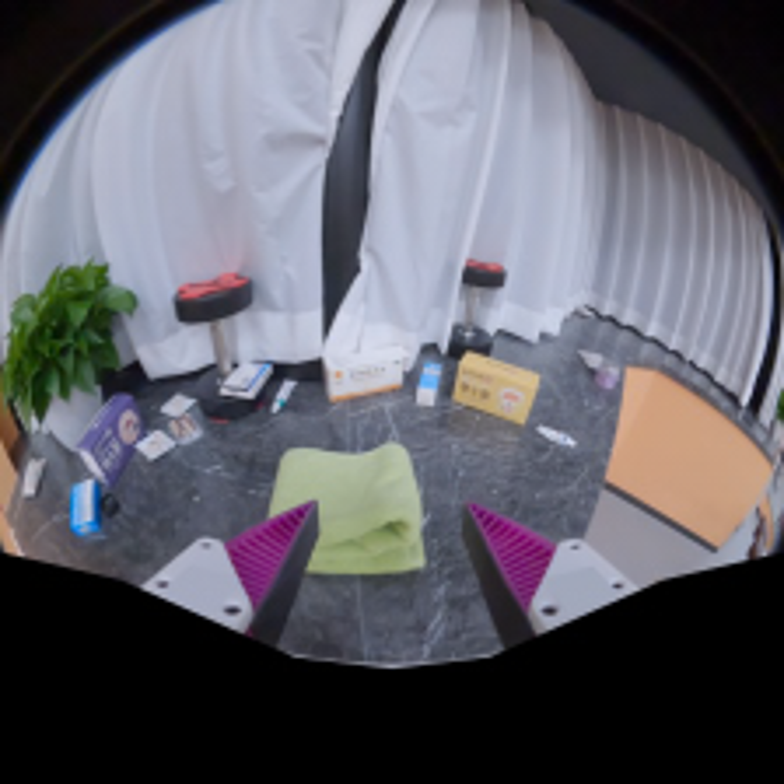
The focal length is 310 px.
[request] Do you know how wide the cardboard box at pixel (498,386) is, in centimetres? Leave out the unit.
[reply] 11.1
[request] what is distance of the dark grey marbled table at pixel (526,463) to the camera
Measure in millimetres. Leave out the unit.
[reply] 518
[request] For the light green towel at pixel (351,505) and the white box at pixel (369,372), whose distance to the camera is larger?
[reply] white box
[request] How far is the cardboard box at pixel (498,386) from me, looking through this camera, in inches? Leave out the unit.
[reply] 23.7
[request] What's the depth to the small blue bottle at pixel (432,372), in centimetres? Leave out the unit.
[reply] 68.5
